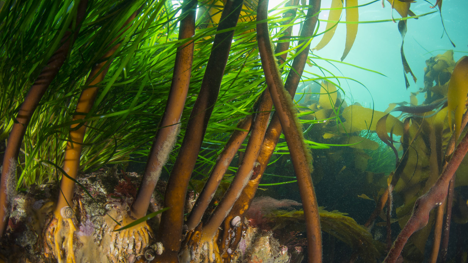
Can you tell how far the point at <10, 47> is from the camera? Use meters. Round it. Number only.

0.81

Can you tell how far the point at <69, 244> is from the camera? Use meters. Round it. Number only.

0.78

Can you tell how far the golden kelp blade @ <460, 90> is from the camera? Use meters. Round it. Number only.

1.02

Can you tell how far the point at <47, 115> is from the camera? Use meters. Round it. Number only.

0.89

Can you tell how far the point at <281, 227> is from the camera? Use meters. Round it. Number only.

1.06

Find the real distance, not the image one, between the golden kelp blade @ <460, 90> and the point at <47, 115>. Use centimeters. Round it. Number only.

127

